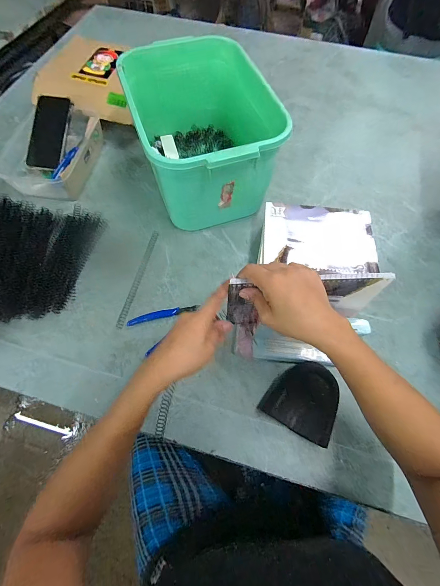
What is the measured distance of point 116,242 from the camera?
1.835ft

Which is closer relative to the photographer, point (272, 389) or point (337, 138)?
point (272, 389)

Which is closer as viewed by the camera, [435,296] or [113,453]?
[113,453]

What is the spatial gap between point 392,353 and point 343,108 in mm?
713

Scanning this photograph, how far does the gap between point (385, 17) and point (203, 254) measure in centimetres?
181.9

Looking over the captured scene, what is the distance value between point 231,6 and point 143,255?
6.739ft

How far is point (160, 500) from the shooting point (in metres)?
0.518

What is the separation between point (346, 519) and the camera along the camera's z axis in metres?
0.483

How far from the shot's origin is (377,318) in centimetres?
50.0

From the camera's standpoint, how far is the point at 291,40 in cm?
94.8

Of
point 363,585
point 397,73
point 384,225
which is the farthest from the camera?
point 397,73

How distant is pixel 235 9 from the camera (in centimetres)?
169.3

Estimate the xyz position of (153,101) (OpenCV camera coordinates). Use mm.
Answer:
(-148, -429, 616)

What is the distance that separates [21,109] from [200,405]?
0.965 meters

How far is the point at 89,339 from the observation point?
1.546 feet

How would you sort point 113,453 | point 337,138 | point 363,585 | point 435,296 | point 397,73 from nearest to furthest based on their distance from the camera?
1. point 113,453
2. point 363,585
3. point 435,296
4. point 337,138
5. point 397,73

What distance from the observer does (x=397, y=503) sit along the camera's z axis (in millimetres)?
390

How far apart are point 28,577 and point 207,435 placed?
234 millimetres

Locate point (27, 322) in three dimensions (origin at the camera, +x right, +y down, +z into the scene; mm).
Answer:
(-338, 52, 485)

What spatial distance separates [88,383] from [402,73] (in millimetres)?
1235

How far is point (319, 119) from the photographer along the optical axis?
76.7 centimetres

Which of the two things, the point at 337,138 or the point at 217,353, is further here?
the point at 337,138

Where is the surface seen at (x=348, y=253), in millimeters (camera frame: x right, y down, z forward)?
(214, -66, 459)
